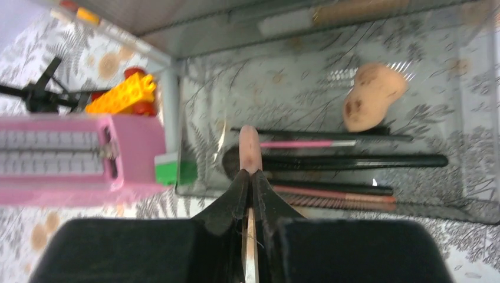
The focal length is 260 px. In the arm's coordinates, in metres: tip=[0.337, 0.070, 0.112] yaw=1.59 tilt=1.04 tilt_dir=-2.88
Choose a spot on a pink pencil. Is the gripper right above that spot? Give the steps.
Pink pencil: pixel (287, 144)
Where the gripper would land: (295, 175)
Offset right in the picture: about -0.005 m
Offset up in the picture: about 0.029 m
Picture right, in the arm's axes = (cos(yaw), sin(yaw)) = (cos(1.59), sin(1.59)) = (-0.019, 1.000)
Picture up, in the arm's axes = (-sin(yaw), cos(yaw)) = (-1.000, -0.019)
Move = offset right * picture right + offset up * picture up = -0.005 * (-0.019, 1.000) + 0.029 * (-1.000, -0.019) = (-0.029, -0.006) m
Goal = tip + move = (0.337, 0.070) + (-0.029, -0.006) = (0.308, 0.064) m
Length of the move = sqrt((-0.029)^2 + (-0.006)^2) = 0.030 m
Lined up (within 0.02 m)? 0.030 >= 0.02, so no
